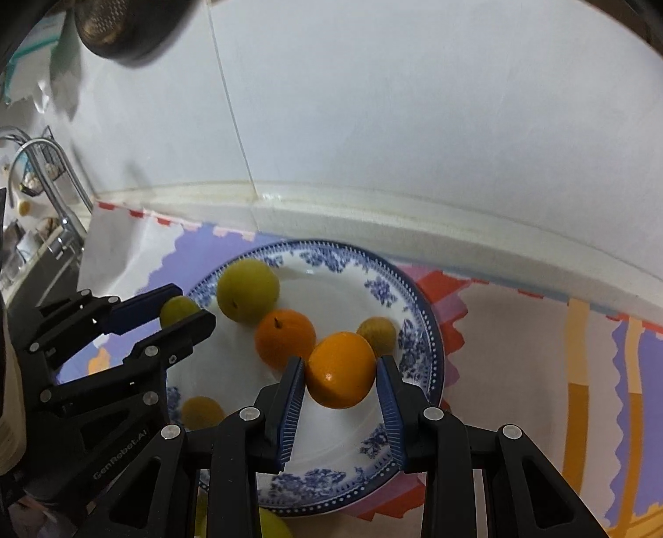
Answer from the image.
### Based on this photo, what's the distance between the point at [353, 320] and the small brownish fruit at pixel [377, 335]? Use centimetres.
roughly 3.4 centimetres

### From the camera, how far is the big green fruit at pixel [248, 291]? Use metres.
roughly 0.183 metres

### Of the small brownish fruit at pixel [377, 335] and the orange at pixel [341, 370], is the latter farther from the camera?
nope

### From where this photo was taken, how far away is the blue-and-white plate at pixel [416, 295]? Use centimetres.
roughly 19.1 centimetres

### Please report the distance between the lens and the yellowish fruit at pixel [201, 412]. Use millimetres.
roughly 137 millimetres

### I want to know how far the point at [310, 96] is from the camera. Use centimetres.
roughly 16.8 centimetres

